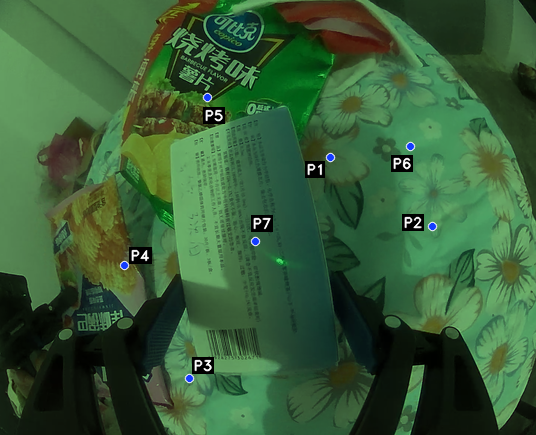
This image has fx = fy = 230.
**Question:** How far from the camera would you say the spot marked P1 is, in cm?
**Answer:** 14.8

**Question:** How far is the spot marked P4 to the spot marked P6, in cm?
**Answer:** 22.9

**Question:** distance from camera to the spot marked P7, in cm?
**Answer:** 9.9

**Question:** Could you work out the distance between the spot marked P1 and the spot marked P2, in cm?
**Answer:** 8.0

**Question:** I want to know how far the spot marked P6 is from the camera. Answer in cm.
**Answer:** 12.8

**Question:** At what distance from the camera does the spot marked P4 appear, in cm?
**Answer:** 15.2

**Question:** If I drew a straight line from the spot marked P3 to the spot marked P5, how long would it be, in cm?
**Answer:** 20.6

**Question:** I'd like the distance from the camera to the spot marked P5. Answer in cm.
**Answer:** 14.7

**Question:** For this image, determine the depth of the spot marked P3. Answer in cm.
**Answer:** 12.8

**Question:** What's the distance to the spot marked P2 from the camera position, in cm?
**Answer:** 10.9

